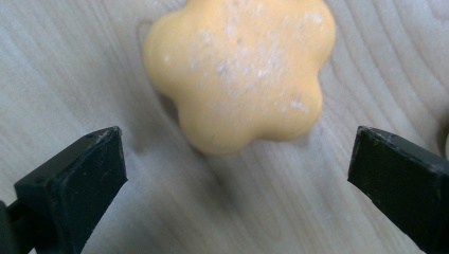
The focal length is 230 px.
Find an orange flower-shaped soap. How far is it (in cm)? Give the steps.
Location: (237, 52)
Opposite edges: (149, 77), (317, 77)
Size in pixels = 317 - 149 = 168 px
Actual size ≈ 5.6 cm
Depth = focal length · actual size / size in pixels = 230 · 5.6 / 168 = 7.7 cm
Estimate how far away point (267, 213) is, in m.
0.120
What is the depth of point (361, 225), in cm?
12.8
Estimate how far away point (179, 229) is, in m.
0.116
